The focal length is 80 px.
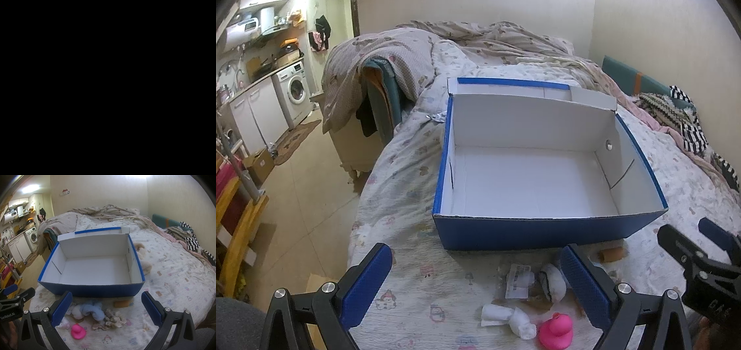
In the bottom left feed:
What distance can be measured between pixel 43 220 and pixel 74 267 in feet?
10.989

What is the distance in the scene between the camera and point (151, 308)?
0.246ft

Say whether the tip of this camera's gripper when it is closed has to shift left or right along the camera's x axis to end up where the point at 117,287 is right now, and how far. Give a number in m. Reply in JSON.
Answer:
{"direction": "right", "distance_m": 0.022}

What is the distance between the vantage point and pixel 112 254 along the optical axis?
0.409 metres

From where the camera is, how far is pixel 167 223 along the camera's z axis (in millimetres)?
878

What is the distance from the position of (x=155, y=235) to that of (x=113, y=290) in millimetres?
873

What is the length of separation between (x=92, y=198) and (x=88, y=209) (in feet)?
0.899

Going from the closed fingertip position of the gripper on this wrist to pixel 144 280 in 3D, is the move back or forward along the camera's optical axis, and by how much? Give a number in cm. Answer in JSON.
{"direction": "forward", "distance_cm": 6.3}

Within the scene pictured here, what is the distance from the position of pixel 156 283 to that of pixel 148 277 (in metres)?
0.045

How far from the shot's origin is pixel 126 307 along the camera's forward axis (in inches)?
10.02

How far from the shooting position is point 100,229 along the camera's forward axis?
535 millimetres

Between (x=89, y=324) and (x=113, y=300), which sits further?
(x=113, y=300)

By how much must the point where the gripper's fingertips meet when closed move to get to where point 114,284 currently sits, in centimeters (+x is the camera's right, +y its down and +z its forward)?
(2.5, 2.6, 19.1)

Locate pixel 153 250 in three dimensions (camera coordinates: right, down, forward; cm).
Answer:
(31.6, -12.0, 49.5)

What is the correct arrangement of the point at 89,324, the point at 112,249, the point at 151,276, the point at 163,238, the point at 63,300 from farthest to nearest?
the point at 163,238 → the point at 112,249 → the point at 151,276 → the point at 89,324 → the point at 63,300

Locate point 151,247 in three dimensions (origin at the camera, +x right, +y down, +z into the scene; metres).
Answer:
(0.319, -0.150, 0.533)

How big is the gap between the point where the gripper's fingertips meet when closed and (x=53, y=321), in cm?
9.2

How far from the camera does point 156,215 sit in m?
1.080

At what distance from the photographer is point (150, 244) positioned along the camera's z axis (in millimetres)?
585

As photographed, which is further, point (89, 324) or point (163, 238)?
point (163, 238)

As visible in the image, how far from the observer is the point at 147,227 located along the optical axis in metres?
0.942

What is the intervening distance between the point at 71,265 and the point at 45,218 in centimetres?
351.4

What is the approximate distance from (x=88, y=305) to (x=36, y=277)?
4.859 ft

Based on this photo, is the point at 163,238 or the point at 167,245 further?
the point at 163,238

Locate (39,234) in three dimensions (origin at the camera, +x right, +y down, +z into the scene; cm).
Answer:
(-72.5, -35.8, 60.9)

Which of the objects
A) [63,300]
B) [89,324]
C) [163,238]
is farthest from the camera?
[163,238]

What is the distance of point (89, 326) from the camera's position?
8.19 inches
